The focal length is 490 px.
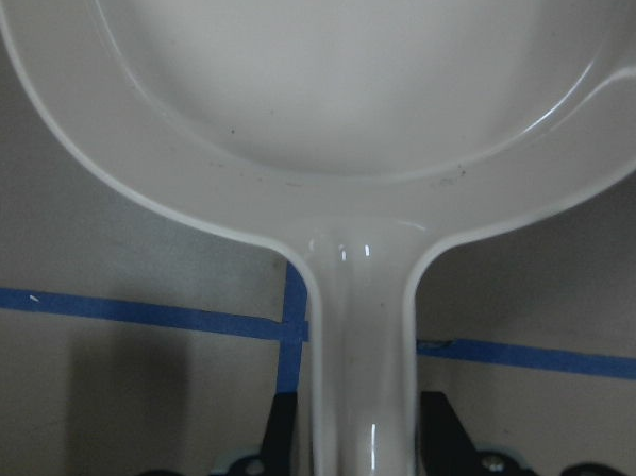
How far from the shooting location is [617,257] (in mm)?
198

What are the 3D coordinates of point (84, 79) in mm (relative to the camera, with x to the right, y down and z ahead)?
(-77, -52, 164)

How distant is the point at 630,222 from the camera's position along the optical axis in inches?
7.67

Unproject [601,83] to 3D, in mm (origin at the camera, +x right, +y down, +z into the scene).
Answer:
(98, -54, 170)

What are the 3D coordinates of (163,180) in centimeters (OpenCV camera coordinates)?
(-4.9, -1.8, 15.7)

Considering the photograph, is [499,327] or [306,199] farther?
[499,327]

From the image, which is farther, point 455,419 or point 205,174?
point 205,174

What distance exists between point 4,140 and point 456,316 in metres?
0.20

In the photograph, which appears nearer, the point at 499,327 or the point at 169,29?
the point at 169,29

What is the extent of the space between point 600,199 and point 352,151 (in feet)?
0.33

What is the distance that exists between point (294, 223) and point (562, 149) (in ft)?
0.30

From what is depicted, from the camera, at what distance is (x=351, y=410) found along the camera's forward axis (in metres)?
0.14

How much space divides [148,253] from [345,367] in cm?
11.0

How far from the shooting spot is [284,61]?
0.19 meters

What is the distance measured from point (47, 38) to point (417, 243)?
0.434ft

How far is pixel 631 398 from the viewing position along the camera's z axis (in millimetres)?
211

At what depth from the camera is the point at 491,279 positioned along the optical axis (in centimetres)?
20.4

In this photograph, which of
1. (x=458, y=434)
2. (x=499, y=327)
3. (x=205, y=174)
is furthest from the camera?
(x=499, y=327)

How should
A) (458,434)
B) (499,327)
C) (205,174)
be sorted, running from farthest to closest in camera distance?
(499,327), (205,174), (458,434)

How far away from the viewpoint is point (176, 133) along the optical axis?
7.29 inches

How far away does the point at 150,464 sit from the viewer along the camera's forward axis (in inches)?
9.34

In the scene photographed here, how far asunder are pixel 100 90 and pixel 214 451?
0.17 m

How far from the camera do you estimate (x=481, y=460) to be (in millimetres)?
113
